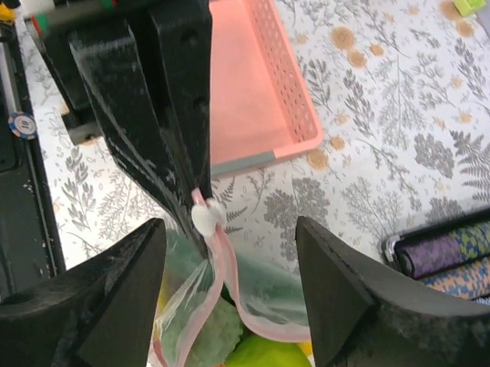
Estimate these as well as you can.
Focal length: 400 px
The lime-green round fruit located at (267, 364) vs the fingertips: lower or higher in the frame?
In the frame, the lime-green round fruit located at (267, 364) appears lower than the fingertips.
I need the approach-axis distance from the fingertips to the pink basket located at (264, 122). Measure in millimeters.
Something like 328 millimeters.
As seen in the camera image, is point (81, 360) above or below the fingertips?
In the camera image, point (81, 360) is below the fingertips.
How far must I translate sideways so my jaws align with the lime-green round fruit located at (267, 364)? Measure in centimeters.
Around 2.7 centimeters to the right.
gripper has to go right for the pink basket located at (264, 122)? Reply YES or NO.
YES.
